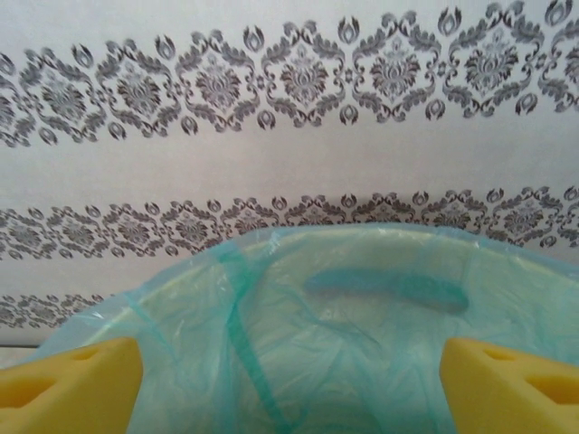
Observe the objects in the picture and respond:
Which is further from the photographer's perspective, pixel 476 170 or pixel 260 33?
pixel 476 170

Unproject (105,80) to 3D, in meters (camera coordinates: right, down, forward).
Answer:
(-0.131, -0.099, 0.250)

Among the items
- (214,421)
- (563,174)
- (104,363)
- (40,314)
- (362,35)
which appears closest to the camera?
(104,363)

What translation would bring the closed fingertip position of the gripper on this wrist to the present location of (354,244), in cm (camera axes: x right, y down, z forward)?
(3.2, -2.3, 8.6)

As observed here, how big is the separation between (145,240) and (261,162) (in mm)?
156

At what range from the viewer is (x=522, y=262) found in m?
0.152

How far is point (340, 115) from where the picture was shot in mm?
255

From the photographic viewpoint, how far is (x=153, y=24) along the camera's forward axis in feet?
0.736

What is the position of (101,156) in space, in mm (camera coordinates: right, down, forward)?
(-156, -53, 293)

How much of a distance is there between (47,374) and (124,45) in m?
0.228

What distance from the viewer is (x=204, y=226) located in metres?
0.337

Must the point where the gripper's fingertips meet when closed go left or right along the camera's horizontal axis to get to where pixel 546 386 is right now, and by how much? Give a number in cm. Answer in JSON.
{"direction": "right", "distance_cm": 5.1}

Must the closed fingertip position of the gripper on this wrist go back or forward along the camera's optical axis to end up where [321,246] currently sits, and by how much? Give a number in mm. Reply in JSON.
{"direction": "forward", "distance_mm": 87}

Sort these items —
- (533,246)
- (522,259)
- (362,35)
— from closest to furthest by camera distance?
(522,259) < (362,35) < (533,246)

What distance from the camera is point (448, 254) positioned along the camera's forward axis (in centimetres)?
16.8

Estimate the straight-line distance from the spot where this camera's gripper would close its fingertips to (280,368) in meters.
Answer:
0.141

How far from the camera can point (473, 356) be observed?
0.258 feet

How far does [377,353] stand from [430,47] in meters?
0.193

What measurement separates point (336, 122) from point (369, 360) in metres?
0.164

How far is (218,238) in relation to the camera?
0.346m

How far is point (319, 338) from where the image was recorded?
0.216m

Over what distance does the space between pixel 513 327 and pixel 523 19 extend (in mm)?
177

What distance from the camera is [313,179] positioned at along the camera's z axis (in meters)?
0.294

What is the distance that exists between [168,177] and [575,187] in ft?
1.084

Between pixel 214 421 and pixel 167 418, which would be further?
pixel 214 421

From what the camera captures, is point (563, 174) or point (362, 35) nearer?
point (362, 35)

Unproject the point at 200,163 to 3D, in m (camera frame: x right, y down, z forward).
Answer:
(-0.073, -0.047, 0.291)
